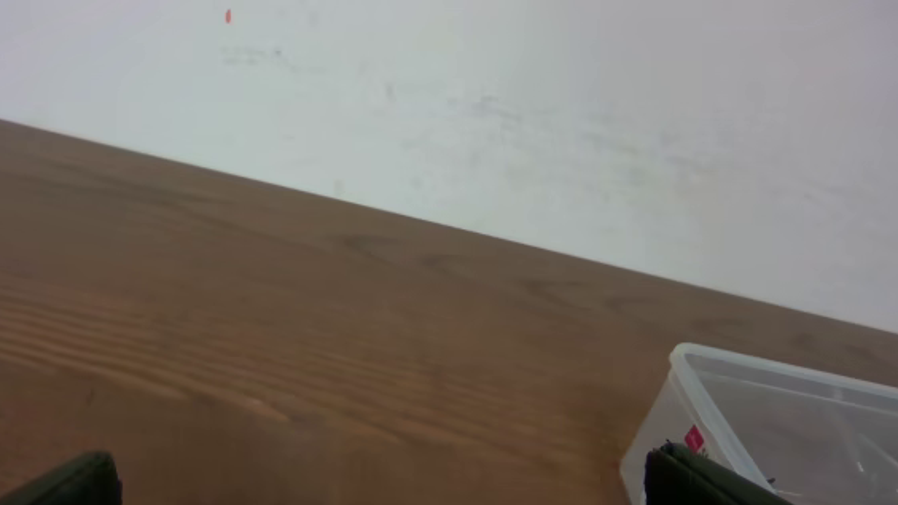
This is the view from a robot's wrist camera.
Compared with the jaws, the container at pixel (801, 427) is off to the right.
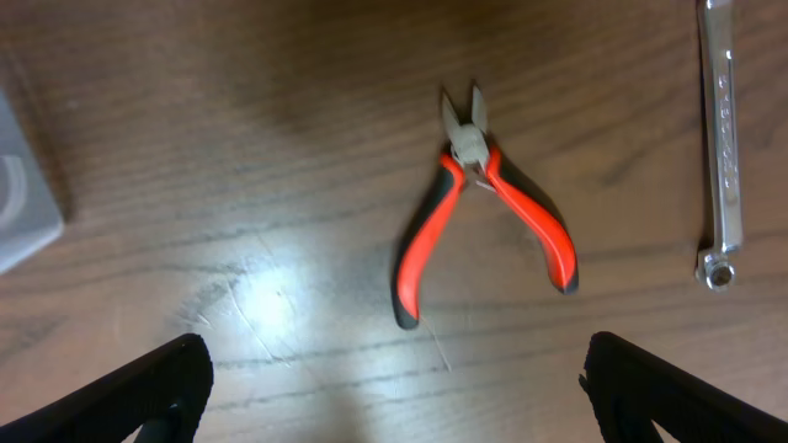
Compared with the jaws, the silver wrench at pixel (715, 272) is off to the right.
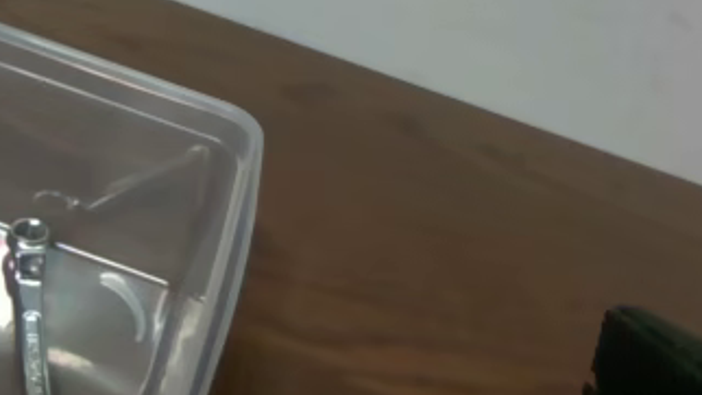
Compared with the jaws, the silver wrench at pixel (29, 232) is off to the left.
